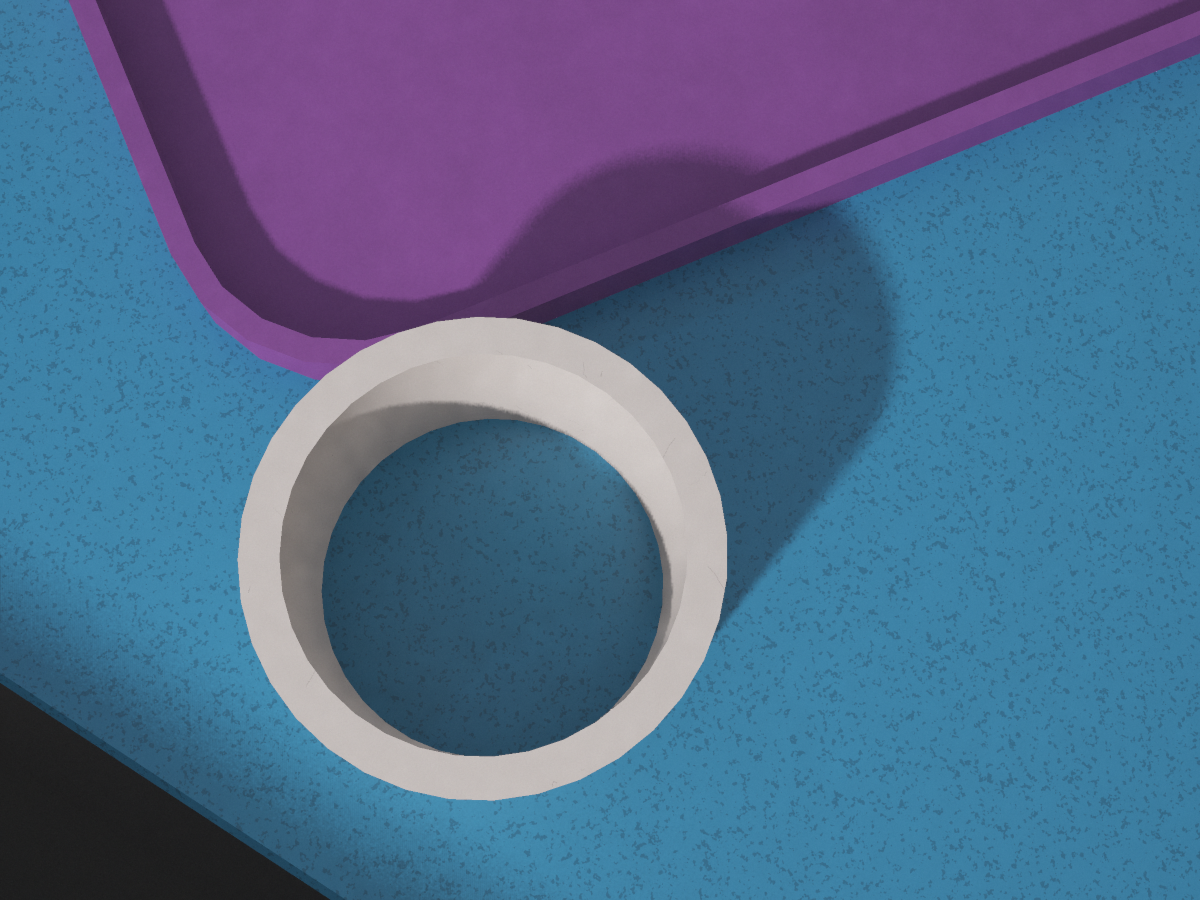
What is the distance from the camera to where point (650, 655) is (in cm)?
27.4

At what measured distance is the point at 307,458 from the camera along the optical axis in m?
0.243

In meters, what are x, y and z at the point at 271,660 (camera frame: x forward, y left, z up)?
(0.233, 0.060, -0.038)

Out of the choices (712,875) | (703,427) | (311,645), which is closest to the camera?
(311,645)

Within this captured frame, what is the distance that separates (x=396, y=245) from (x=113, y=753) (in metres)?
0.129

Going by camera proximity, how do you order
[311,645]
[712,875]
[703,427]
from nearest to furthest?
[311,645] → [712,875] → [703,427]

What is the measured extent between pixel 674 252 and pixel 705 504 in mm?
76

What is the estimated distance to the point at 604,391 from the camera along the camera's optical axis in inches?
9.77

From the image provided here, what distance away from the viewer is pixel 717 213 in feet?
0.970

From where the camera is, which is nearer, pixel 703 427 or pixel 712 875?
pixel 712 875

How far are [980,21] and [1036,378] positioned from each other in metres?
0.093

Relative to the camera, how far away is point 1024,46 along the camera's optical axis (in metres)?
0.322

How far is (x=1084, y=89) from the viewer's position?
12.35 inches

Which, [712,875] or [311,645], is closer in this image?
[311,645]

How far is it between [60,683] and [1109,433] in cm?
24.3

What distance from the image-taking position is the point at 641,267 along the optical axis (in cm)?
29.5

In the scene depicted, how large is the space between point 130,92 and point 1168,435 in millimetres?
255

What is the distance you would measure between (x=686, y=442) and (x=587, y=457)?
2.04 inches

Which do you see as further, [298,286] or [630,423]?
[298,286]

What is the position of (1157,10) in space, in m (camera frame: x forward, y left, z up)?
(0.326, -0.142, 0.112)

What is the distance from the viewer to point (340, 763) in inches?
10.85

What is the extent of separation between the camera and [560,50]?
315 millimetres

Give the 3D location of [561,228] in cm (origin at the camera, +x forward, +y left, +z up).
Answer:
(30.4, 0.9, 5.2)
